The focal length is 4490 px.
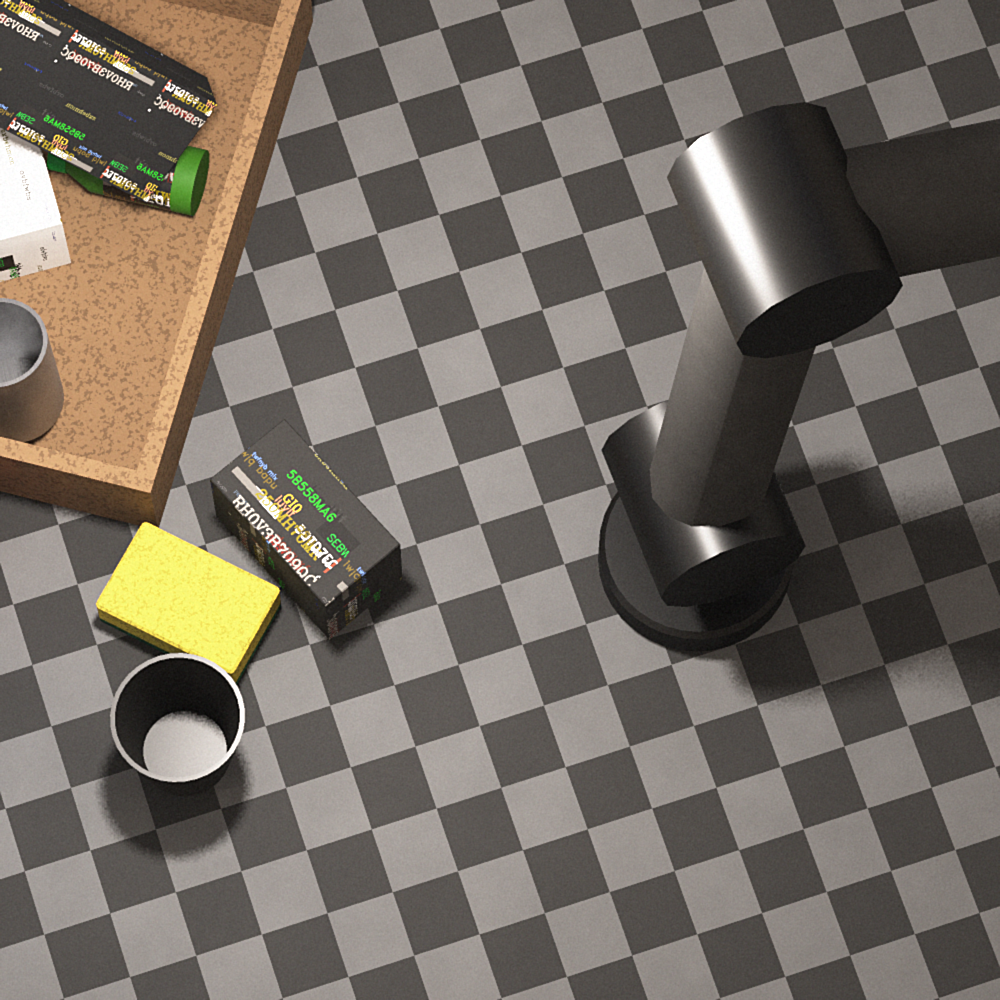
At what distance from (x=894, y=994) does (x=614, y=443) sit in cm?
41.1

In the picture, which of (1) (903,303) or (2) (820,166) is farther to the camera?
(1) (903,303)

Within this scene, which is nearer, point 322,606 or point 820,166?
point 820,166

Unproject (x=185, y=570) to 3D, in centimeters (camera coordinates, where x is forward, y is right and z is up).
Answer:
(304.0, -21.3, -4.8)

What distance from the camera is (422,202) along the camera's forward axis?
316.9 cm

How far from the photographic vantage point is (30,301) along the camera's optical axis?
3139mm

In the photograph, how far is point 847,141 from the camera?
10.450 feet

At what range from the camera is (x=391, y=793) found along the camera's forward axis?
118.93 inches

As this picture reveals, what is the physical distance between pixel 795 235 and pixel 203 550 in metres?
0.673

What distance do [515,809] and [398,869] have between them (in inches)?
3.49

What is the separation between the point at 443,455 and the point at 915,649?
0.351 m

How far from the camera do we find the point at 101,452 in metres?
3.101

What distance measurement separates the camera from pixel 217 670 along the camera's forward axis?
296.6 cm

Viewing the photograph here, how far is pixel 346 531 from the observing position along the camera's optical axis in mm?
3006

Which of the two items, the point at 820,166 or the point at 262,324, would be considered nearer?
the point at 820,166

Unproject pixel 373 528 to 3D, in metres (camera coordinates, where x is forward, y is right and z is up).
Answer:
(3.007, -0.085, -0.019)

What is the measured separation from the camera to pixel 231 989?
2.975 m
